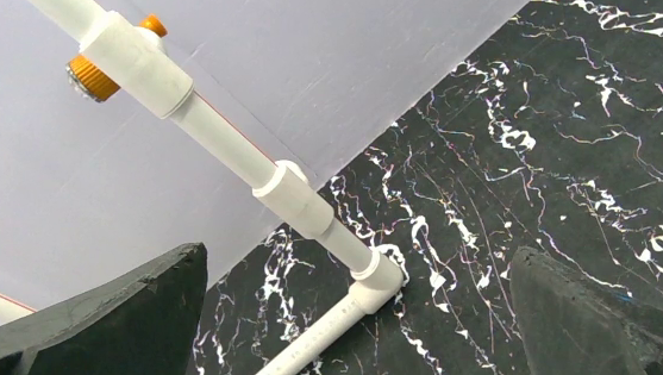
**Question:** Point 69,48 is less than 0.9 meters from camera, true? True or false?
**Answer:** true

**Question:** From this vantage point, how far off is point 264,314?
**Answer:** 0.604 meters

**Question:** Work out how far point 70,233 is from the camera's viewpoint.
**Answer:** 0.644 meters

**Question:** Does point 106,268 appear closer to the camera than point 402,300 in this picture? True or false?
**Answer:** false

